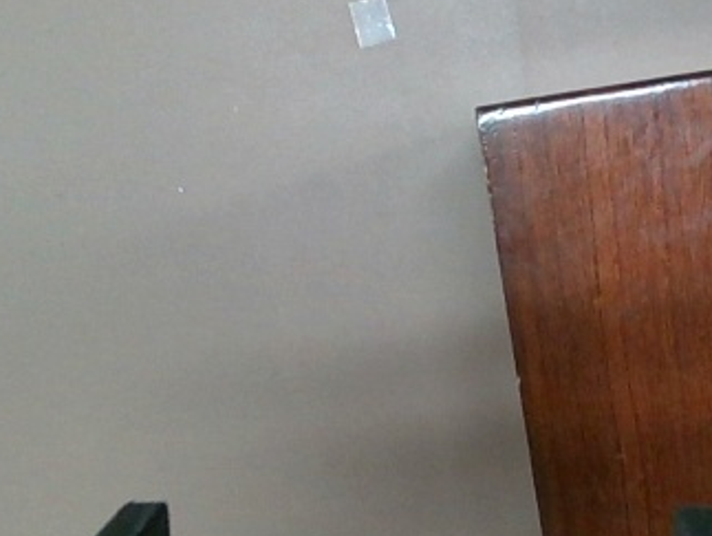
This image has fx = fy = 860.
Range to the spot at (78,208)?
58.9 cm

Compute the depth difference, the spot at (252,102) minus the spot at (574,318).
21.9 cm

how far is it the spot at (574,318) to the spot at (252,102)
29.8 cm

